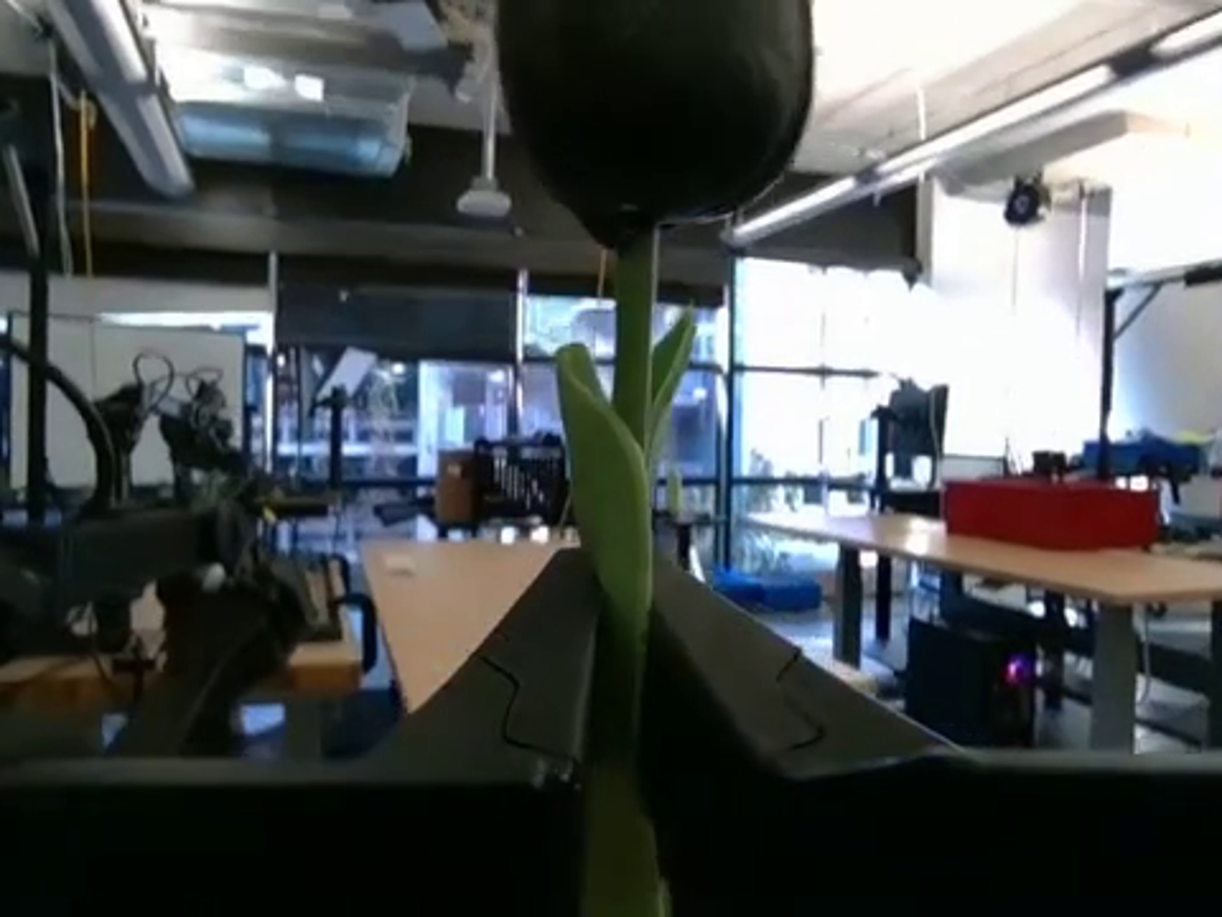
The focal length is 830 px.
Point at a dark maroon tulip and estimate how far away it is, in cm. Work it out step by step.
Location: (655, 85)
Opposite edges: (512, 124), (803, 124)
Size in pixels = 803 - 512 = 291 px
Actual size: about 3.3 cm
Depth = focal length * actual size / size in pixels = 830 * 3.3 / 291 = 9.4 cm
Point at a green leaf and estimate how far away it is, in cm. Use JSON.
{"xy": [670, 352], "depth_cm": 10.8}
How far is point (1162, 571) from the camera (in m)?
2.171
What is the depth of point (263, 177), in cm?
434.9
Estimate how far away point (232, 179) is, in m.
4.305
